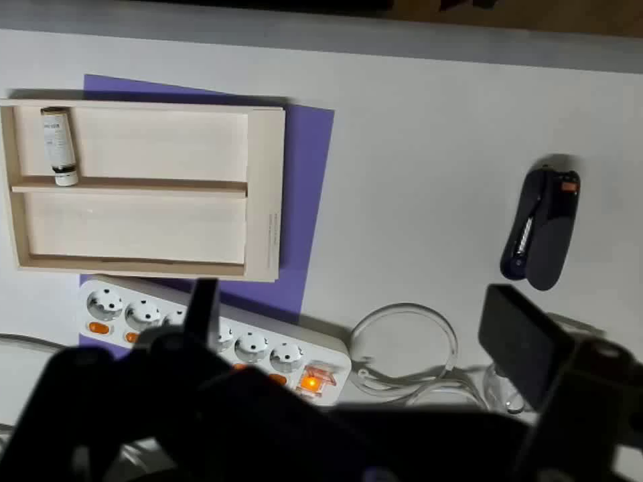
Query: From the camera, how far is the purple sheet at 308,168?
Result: 0.527 m
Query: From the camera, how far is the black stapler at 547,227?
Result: 0.513 m
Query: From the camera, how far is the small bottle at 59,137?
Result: 0.498 m
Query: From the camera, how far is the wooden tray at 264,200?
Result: 0.527 m
